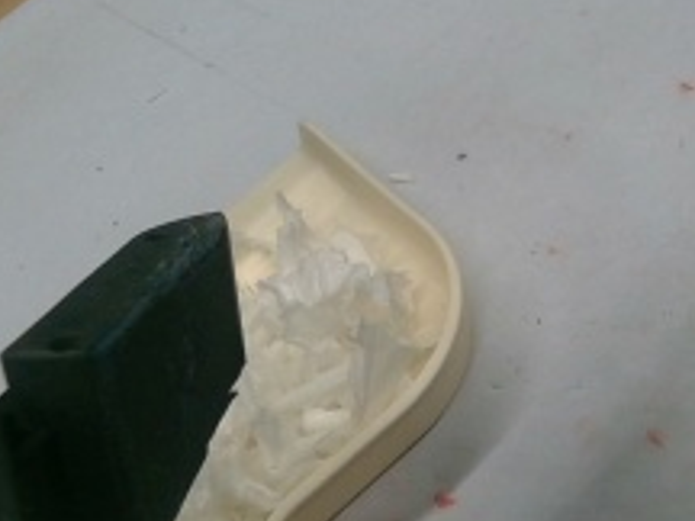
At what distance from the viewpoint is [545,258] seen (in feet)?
0.548

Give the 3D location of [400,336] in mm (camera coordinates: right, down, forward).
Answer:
(11, 16, 145)

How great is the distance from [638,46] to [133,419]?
0.578 feet

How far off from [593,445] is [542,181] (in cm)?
7.4

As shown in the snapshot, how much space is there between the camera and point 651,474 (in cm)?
12.8

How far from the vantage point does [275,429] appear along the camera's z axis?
145 millimetres

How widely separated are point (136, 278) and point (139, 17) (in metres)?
0.261

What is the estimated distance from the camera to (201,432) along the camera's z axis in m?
0.096

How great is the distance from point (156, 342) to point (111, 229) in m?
0.169

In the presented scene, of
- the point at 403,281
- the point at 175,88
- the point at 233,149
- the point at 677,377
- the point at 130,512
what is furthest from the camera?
the point at 175,88

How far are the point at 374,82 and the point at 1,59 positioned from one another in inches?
7.98

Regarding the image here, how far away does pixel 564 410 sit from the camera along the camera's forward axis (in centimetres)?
14.3

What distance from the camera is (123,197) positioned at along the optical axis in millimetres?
252

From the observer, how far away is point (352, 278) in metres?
0.151

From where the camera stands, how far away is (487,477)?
0.467ft

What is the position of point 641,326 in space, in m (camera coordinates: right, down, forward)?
(0.065, 0.015, 0.147)

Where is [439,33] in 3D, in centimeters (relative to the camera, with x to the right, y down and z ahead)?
(3.1, -7.5, 23.5)

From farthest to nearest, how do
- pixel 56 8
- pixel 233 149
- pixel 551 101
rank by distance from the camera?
pixel 56 8
pixel 233 149
pixel 551 101

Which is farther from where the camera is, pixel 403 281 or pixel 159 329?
pixel 403 281

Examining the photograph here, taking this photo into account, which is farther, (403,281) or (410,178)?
(410,178)

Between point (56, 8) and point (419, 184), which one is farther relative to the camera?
point (56, 8)

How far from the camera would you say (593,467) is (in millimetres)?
134

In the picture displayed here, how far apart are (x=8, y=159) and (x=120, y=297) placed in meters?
0.238
